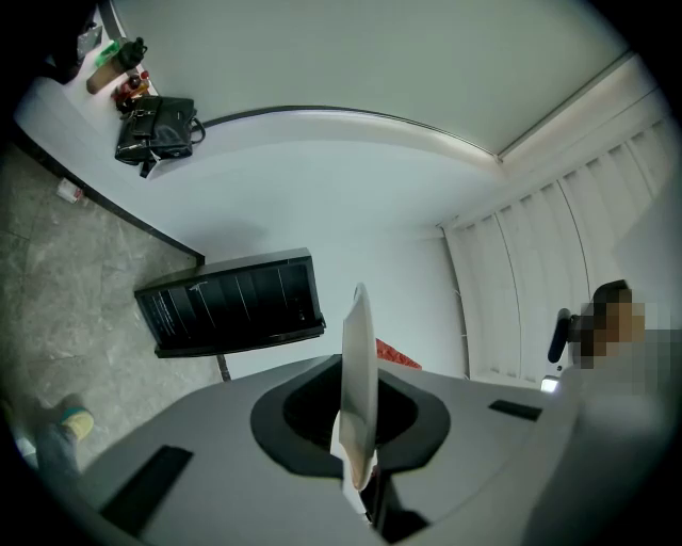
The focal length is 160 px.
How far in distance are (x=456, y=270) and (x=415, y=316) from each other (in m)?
0.797

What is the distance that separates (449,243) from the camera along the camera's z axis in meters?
1.804

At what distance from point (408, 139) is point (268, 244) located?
4.288 feet

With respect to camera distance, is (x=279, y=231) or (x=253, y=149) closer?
(x=253, y=149)

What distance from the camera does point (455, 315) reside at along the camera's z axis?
5.747ft

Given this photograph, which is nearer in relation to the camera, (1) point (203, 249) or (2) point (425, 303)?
(1) point (203, 249)

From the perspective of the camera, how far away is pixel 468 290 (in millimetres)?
1681

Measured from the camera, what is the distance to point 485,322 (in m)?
1.525

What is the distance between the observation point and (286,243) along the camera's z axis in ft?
4.700

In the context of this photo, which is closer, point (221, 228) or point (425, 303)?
point (221, 228)

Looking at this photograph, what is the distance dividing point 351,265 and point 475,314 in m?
1.674

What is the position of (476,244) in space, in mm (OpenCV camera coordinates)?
(1578, -333, 1576)

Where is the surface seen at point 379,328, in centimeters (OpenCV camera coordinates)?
(35.9, 55.8, 152.6)

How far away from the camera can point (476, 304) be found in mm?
1641

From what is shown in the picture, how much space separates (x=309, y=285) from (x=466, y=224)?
1.921 metres

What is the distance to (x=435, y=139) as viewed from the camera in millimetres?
667

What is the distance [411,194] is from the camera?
3.438 feet

